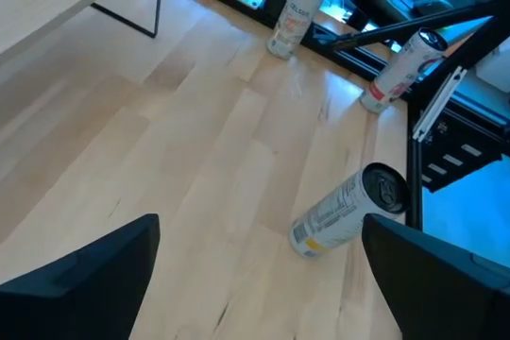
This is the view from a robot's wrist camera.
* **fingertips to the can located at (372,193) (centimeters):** 21.2
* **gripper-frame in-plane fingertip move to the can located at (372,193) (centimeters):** right by 12.2, down by 5.8
